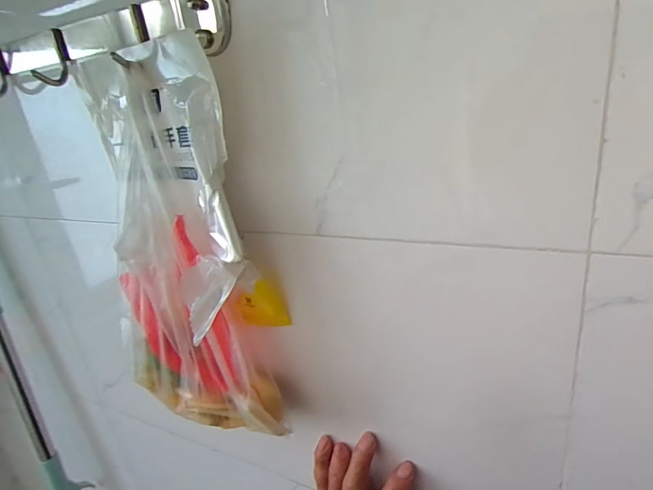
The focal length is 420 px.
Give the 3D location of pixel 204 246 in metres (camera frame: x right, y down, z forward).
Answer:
(-0.101, 0.001, 0.346)

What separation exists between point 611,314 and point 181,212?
31.4 centimetres

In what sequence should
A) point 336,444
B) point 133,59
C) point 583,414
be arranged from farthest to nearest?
point 336,444, point 133,59, point 583,414

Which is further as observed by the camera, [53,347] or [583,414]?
[53,347]

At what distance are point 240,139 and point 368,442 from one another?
0.931 feet

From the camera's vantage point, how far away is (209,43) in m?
0.295

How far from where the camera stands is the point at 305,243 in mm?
359

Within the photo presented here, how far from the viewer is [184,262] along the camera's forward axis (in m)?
0.346

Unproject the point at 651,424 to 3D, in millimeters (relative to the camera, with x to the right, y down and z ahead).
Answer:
(210, 116, 269)

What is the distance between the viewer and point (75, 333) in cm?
85.9

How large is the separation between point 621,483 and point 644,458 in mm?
27

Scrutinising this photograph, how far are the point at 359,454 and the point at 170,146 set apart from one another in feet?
1.023

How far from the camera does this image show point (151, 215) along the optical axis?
349mm

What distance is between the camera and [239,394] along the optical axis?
0.359m

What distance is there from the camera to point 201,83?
0.289m

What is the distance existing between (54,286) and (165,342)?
0.444 m

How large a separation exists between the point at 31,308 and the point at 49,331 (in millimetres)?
95

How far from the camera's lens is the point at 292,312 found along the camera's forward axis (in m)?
0.379

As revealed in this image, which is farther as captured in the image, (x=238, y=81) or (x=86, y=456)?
(x=86, y=456)

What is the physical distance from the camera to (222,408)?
388 mm

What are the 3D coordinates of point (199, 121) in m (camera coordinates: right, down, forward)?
(-0.093, -0.091, 0.304)

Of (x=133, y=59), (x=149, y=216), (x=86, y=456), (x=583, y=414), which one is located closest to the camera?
(x=583, y=414)

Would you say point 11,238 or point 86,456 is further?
point 86,456
